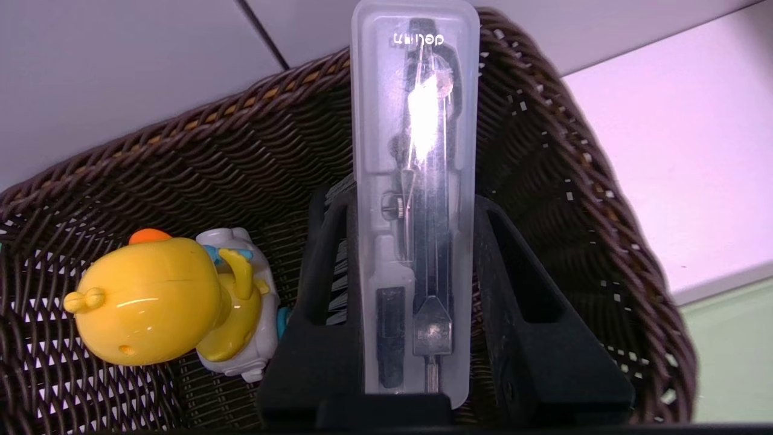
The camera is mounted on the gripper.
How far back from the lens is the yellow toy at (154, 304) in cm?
14.8
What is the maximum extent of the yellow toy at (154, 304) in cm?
8.8
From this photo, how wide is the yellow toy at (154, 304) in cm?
5.2
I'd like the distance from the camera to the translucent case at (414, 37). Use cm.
13.1
